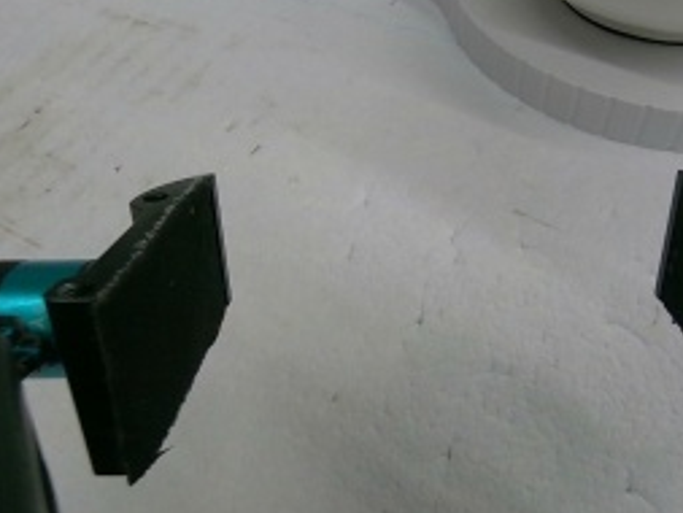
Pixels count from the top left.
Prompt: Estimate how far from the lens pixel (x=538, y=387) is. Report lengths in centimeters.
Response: 13.2 cm.

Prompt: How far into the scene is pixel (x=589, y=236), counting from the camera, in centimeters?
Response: 15.2 cm.

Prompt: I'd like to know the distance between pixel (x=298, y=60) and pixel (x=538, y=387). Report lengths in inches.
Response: 5.6 in.

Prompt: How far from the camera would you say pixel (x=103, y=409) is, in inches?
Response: 3.0 in.

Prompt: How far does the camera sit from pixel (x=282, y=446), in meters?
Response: 0.134 m.

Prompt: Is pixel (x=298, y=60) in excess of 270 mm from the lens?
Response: No.

